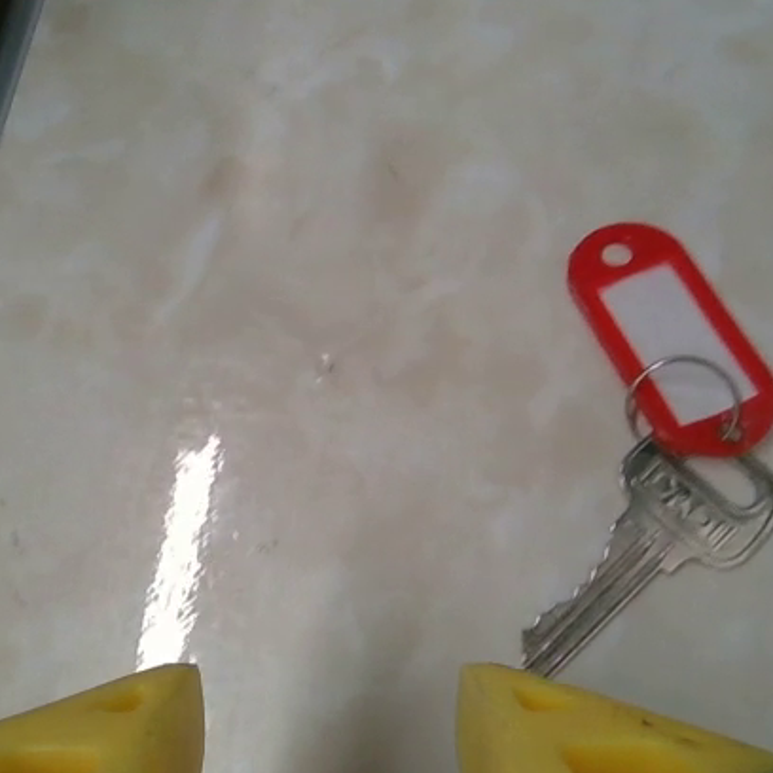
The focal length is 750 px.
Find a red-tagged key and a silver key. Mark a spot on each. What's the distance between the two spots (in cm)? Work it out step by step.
Red-tagged key: pixel (639, 288), depth: about 13.8 cm
Silver key: pixel (681, 520), depth: about 12.5 cm
Offset across the image: about 4.1 cm
Depth offset = 13.8 - 12.5 = 1.3 cm
Distance = sqrt(offset across the image^2 + depth offset^2) = sqrt(4.1^2 + 1.3^2) = 4.3 cm
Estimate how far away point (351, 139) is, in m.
0.16
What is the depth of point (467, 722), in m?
0.09
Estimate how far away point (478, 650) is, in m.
0.12
